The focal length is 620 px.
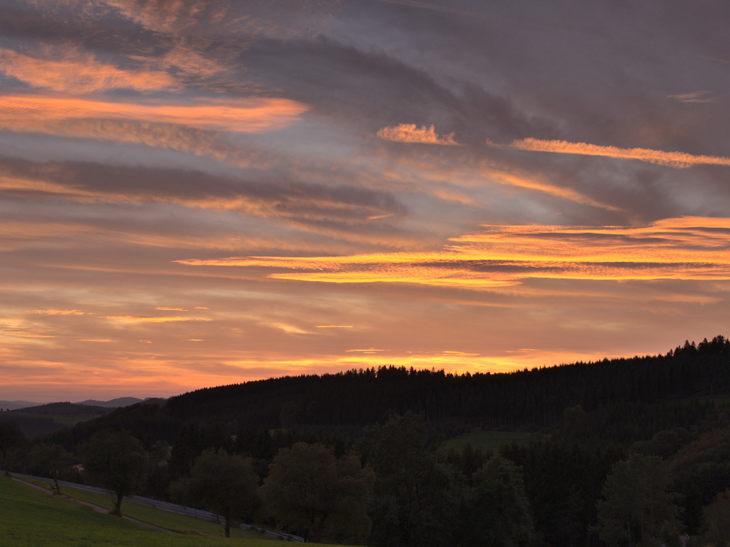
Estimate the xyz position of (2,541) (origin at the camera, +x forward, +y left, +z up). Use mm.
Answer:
(34175, 20721, -15411)

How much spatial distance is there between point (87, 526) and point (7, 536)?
20803mm

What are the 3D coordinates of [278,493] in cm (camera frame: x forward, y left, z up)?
(7326, 1033, -2631)

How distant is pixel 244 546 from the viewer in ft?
138

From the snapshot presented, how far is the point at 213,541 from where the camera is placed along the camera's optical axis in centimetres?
4560

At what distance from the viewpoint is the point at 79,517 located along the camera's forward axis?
76.9 m

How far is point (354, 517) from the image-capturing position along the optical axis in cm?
7329

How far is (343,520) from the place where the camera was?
7333 centimetres

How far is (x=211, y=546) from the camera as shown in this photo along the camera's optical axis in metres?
40.5

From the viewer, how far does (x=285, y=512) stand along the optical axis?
242ft

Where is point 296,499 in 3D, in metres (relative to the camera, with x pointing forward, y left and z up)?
(72.29, 8.09, -26.70)

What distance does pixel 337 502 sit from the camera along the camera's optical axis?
72691 mm

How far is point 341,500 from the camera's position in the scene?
7279 centimetres
